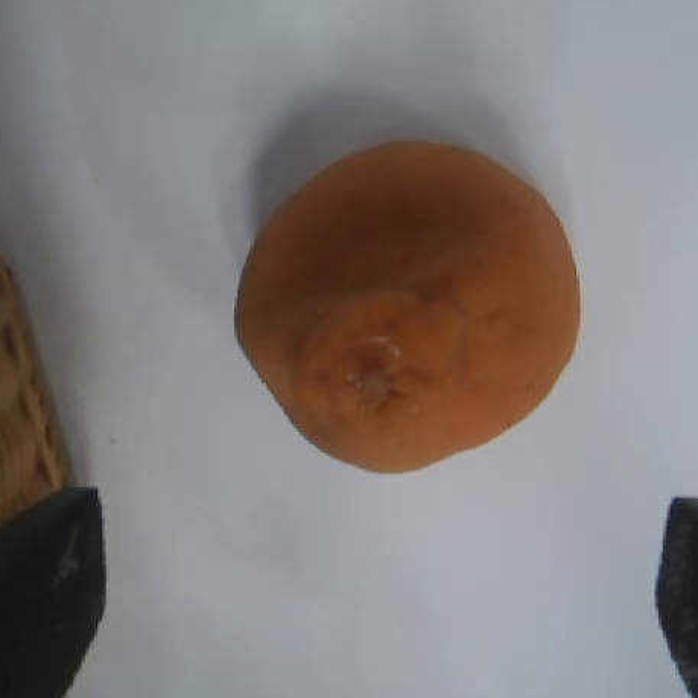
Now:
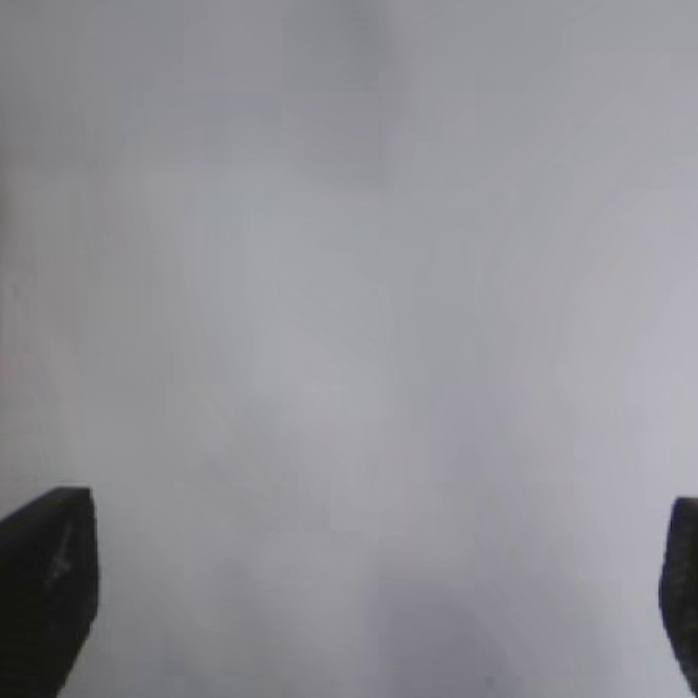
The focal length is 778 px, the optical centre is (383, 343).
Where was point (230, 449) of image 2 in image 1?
[346, 610]
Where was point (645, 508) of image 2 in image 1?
out of view
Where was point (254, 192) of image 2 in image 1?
hidden
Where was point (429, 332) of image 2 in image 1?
[576, 482]
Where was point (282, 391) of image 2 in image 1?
[403, 547]
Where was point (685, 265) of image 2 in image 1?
out of view
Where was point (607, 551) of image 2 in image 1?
out of view
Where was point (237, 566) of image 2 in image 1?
out of view
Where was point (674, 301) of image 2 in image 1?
out of view
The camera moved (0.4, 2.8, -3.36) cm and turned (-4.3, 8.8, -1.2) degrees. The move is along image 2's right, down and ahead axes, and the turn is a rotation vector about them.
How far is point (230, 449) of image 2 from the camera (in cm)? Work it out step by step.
In image 1: (346, 610)
Lens distortion: small
With the camera's turn undone = (346, 610) rotated by (4.3, -8.8, 1.2) degrees = (222, 549)
Shift in y = 549 - 449 = 100 px
Pixels from centre = 549 - 343 = 206 px
Depth = (focal length · move down - pixels from centre · move ahead) / shift = (778 · 2.8 - 206 · (-3.36)) / 100 = (2178.4 - (-692.16)) / 100 = 2870.56 / 100 = 28.7 cm
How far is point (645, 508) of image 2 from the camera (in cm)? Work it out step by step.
In image 1: out of view, so can't triangulate
Depth ≈ 29.0 cm
